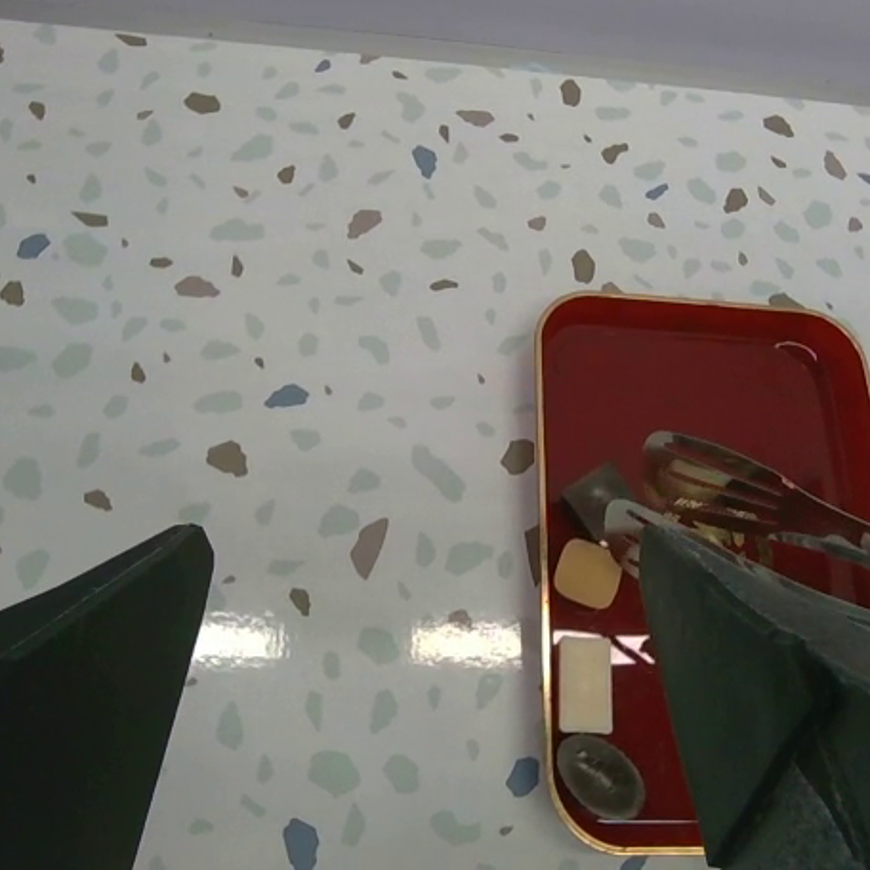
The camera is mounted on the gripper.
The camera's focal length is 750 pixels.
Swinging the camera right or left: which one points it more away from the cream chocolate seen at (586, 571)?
left
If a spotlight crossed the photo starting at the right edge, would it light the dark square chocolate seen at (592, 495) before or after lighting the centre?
before
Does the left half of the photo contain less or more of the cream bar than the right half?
less
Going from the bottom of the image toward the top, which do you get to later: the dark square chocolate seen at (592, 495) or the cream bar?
the dark square chocolate
